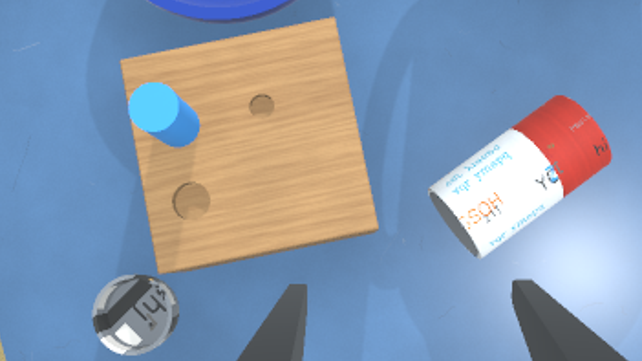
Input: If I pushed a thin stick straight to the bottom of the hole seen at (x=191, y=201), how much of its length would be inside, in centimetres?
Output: Approximately 0.4 centimetres.
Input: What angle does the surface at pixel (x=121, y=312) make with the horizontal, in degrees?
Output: Approximately 0 degrees.
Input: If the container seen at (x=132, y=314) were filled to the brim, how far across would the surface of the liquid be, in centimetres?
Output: Approximately 2.7 centimetres.
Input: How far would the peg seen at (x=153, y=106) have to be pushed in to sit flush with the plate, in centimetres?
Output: Approximately 3.0 centimetres.
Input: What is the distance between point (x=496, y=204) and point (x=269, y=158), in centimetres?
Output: Approximately 8.2 centimetres.
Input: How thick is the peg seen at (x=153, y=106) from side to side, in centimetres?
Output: Approximately 1.5 centimetres.
